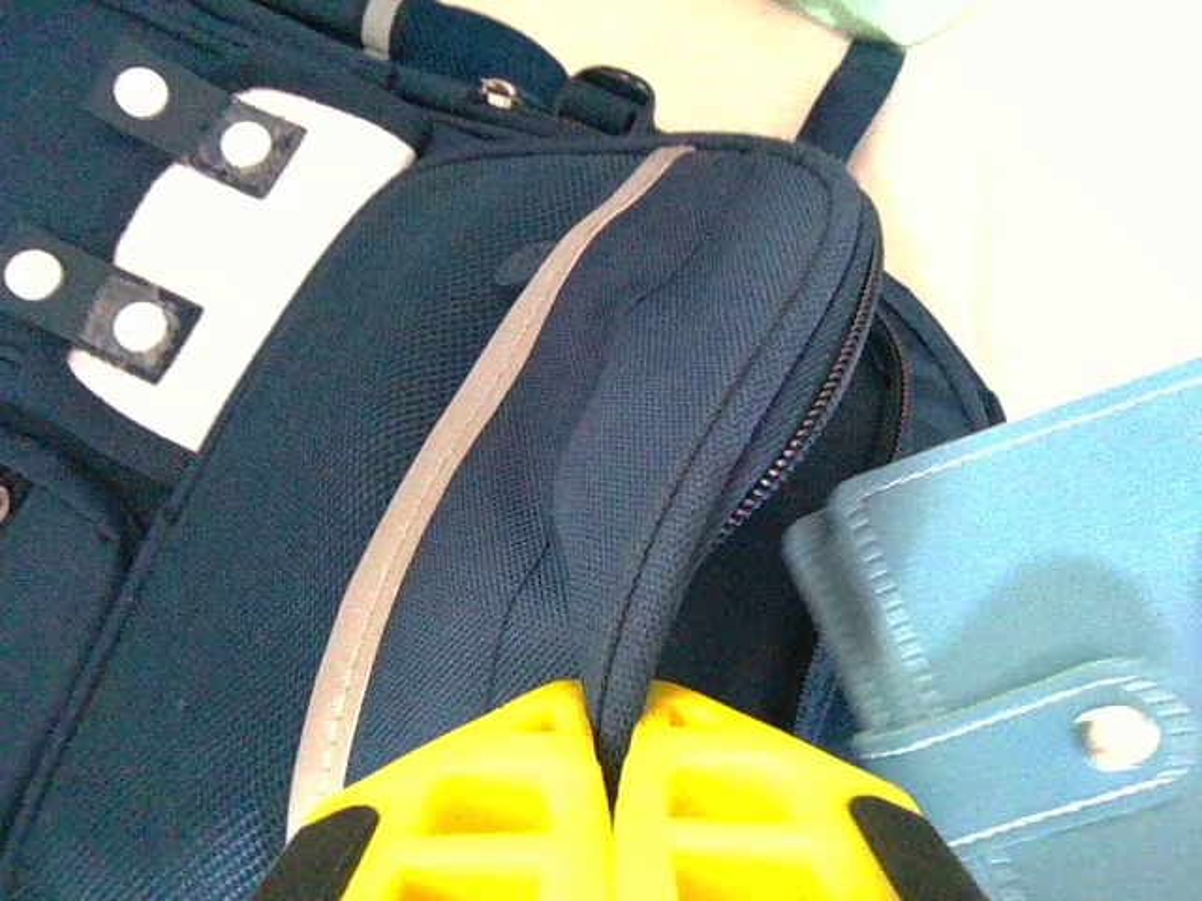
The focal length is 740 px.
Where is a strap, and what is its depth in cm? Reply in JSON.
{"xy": [853, 94], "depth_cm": 31.7}
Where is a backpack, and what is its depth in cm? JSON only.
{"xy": [603, 498], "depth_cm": 9.4}
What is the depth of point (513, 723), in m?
0.079
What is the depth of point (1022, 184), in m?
0.309
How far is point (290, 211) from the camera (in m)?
0.209
